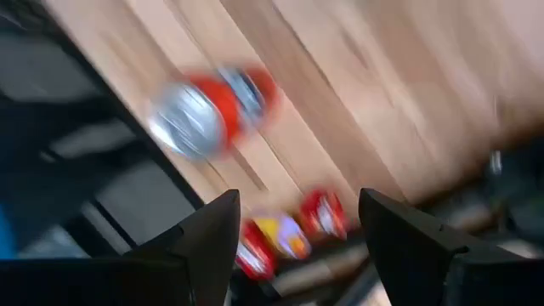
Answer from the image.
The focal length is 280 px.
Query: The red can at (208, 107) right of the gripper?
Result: No
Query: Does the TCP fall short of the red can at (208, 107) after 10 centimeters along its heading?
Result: No
